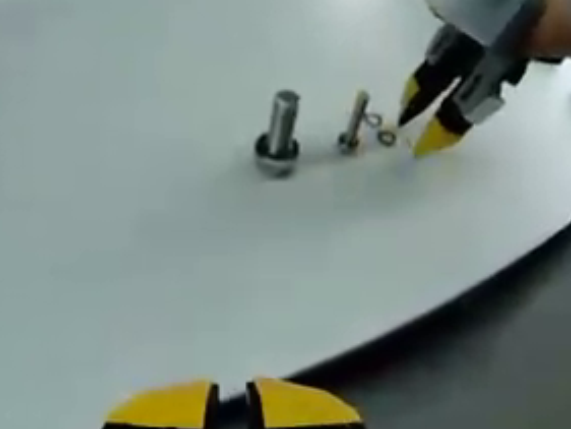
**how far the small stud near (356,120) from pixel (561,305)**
approx. 24.8cm

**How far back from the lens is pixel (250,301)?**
approx. 27.9cm

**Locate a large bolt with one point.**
(279,131)

